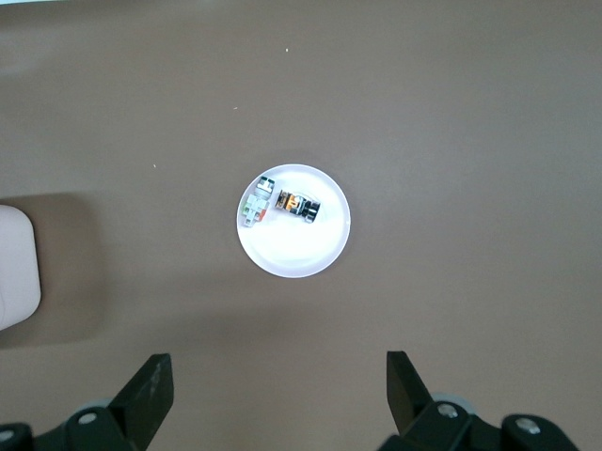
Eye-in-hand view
- range point (30, 341) to point (158, 171) (meters): 0.369
- point (39, 325) distance to camera (meters): 0.620
- point (360, 203) camera distance (meters): 0.602
- point (30, 341) depth value (meters): 0.621
